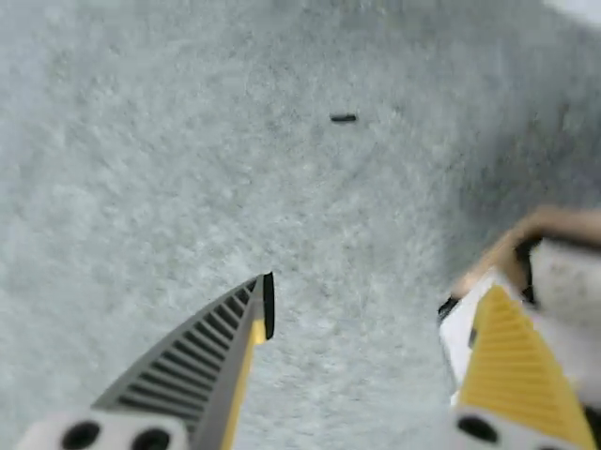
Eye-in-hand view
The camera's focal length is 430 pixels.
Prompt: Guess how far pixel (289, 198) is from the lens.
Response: 8.7in

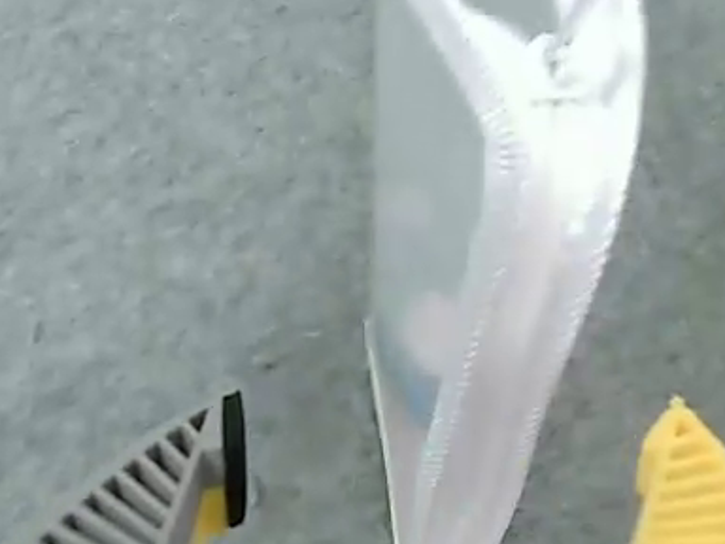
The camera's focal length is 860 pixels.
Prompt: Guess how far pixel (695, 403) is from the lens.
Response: 14.9in

